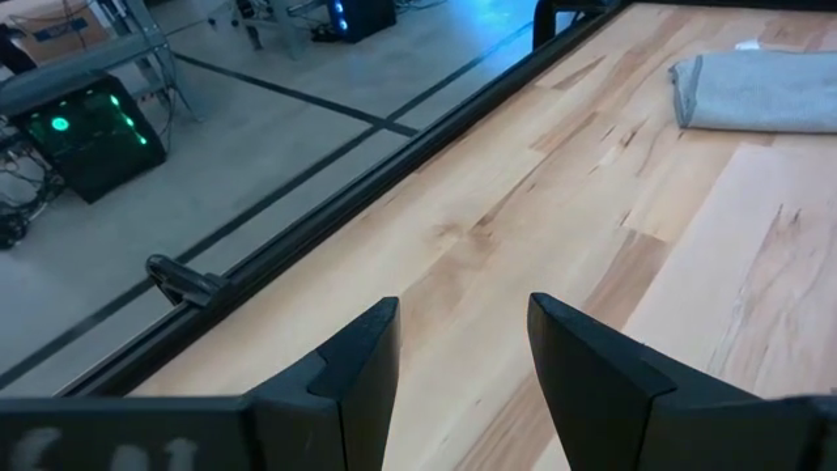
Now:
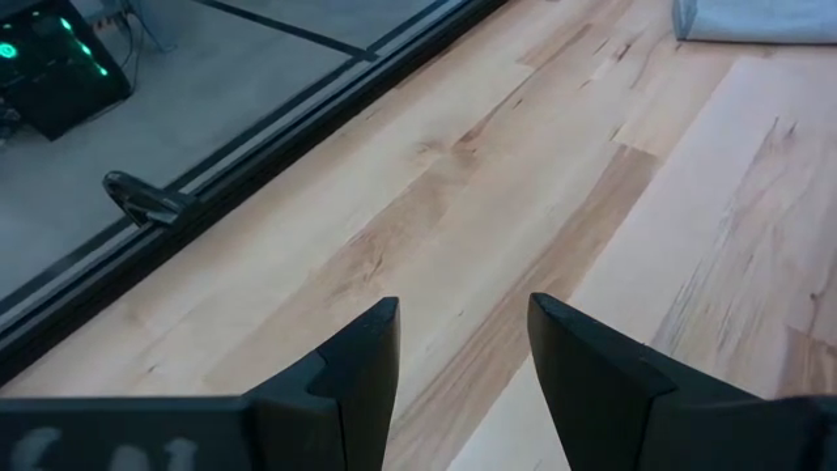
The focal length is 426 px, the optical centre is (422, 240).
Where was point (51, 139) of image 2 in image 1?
[89, 202]
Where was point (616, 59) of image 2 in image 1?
[623, 146]
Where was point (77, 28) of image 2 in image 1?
[124, 103]
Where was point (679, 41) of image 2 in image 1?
[681, 128]
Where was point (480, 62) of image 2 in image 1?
[494, 148]
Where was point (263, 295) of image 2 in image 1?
hidden
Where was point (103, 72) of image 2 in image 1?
[143, 141]
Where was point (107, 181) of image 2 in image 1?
[149, 263]
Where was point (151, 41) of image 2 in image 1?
[187, 112]
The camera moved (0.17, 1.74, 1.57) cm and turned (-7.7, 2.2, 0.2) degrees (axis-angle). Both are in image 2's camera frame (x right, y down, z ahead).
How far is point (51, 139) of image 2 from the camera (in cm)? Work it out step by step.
In image 1: (89, 202)
Lens distortion: small
Corrected for the turn = (89, 202) rotated by (7.7, -2.2, -0.2) degrees = (54, 142)
Shift in x = 54 − 51 = 3 px, too small to triangulate
Estimated depth ≈ 202.6 cm
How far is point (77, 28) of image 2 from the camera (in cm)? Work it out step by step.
In image 1: (124, 103)
Lens distortion: small
Corrected for the turn = (124, 103) rotated by (7.7, -2.2, -0.2) degrees = (81, 33)
Shift in y = 33 − 28 = 5 px, too small to triangulate
Estimated depth ≈ 195.2 cm
